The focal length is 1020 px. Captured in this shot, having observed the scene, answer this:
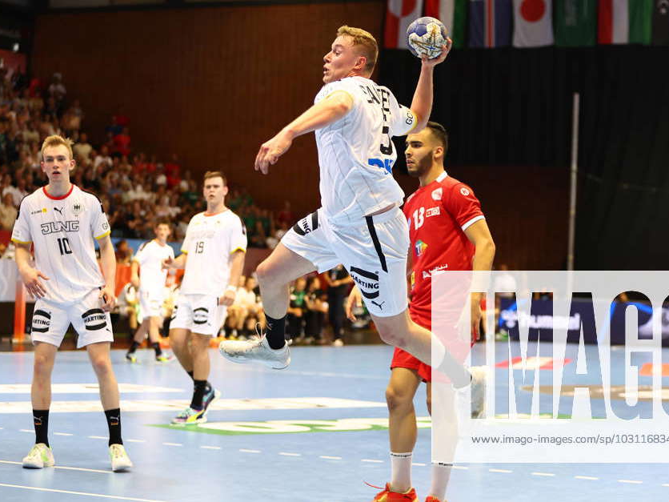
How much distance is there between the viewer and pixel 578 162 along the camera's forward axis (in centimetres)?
2651

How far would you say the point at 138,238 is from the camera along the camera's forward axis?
21414 mm

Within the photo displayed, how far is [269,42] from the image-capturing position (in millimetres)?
29035

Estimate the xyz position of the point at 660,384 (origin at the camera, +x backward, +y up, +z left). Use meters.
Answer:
(-13.59, -1.79, -4.37)

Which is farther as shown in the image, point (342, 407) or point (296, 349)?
point (296, 349)

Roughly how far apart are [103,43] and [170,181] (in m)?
5.90

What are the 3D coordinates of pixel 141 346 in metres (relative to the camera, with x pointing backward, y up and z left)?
(-18.56, -1.73, 3.51)

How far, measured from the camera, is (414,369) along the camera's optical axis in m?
5.68

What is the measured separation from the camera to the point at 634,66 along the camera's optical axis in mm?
25706

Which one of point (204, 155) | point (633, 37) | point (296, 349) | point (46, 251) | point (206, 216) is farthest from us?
point (204, 155)

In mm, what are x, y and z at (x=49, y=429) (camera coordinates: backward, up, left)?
(-8423, -1467, 2345)

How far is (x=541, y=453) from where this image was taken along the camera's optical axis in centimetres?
793

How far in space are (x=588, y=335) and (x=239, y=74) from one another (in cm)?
1286

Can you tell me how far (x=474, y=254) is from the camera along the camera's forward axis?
222 inches

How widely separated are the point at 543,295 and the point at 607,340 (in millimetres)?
4476

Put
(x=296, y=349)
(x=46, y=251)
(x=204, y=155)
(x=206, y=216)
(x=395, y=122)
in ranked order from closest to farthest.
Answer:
(x=395, y=122) → (x=46, y=251) → (x=206, y=216) → (x=296, y=349) → (x=204, y=155)

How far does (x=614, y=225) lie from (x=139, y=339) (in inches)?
612

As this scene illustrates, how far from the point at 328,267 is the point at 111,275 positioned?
7.25 feet

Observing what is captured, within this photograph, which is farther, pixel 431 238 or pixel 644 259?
pixel 644 259

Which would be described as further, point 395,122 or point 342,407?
point 342,407

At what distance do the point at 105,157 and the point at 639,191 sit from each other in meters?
13.7

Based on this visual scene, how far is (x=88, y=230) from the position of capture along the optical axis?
7033 millimetres

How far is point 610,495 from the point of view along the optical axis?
6254mm
